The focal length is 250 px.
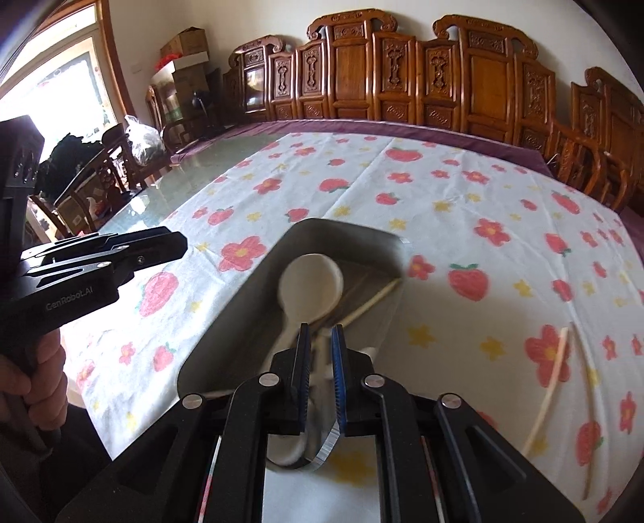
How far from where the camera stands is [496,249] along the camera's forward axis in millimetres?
255

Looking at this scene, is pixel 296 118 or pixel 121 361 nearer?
pixel 121 361

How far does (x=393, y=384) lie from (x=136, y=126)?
7.169 ft

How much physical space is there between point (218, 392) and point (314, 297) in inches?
4.79

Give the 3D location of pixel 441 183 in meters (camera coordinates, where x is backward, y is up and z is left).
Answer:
(-0.371, 0.152, -0.207)

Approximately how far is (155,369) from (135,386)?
3.7cm

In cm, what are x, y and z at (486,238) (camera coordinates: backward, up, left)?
(-26.9, 4.3, -21.7)

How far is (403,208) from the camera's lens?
0.332 metres

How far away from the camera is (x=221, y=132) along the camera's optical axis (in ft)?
4.649

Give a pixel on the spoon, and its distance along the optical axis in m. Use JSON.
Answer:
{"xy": [311, 282], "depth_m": 0.220}

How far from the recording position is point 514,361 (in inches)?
6.44

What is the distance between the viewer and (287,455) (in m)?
0.132

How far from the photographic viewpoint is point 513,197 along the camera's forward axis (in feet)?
1.064

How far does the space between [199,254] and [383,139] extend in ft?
1.635

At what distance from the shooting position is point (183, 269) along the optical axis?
1.037ft

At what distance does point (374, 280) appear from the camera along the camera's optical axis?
251 mm

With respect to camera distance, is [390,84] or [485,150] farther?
[390,84]

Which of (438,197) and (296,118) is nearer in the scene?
(438,197)
